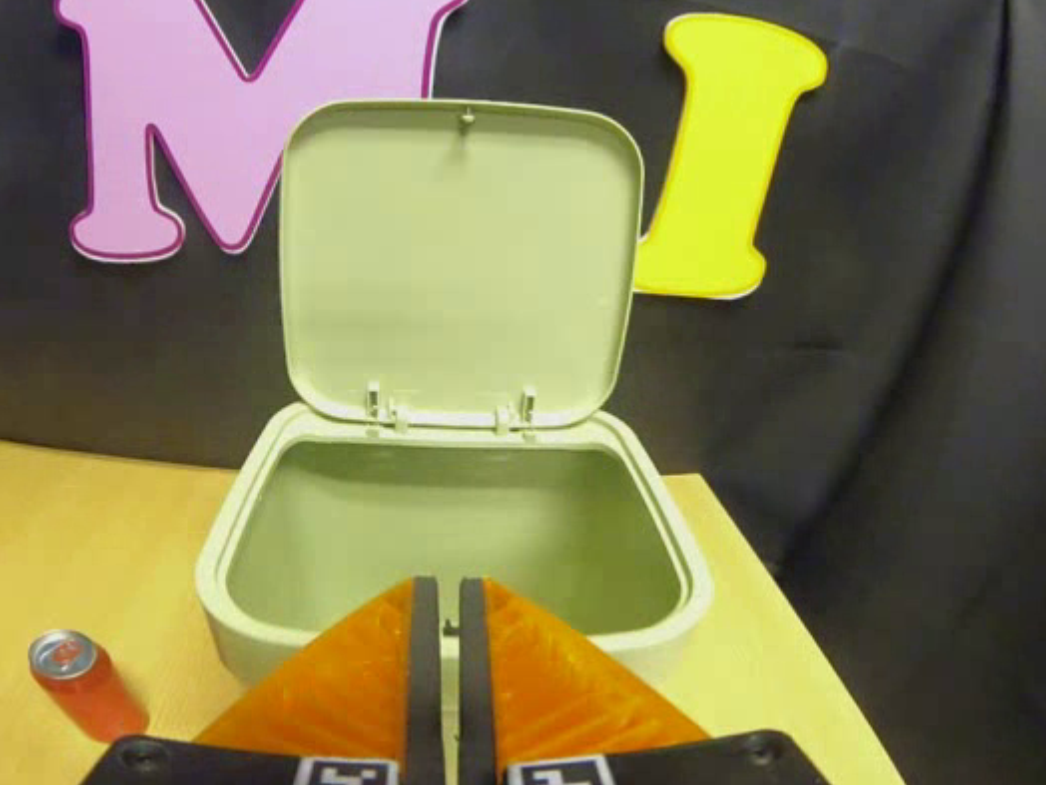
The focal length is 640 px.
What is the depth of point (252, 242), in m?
0.534
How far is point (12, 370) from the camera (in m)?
0.614
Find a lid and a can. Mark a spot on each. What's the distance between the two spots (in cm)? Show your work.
Lid: pixel (456, 196), depth ≈ 30.7 cm
Can: pixel (66, 660), depth ≈ 31.0 cm
Gap in the image plane ≈ 41.4 cm
Depth gap = 31.0 - 30.7 = 0.3 cm
Straight-line distance = sqrt(gap in the image plane^2 + depth gap^2) = sqrt(41.4^2 + 0.3^2) = 41.4 cm
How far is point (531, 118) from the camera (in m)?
0.289
